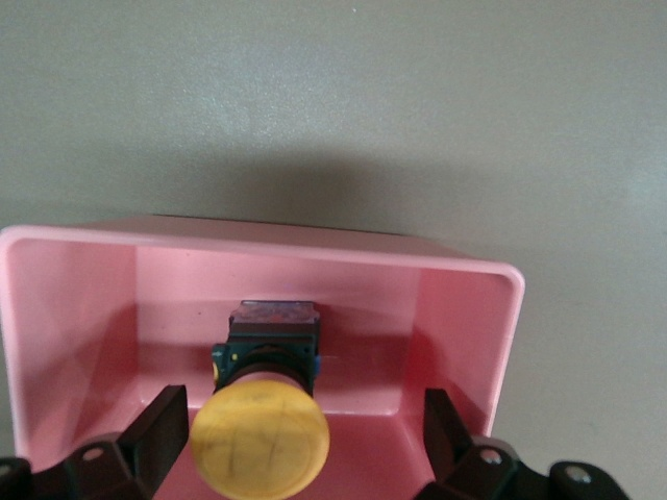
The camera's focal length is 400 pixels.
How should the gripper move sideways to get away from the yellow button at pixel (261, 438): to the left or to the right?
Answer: right
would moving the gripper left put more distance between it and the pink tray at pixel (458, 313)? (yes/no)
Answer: Yes
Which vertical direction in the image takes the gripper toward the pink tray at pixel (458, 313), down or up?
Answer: up
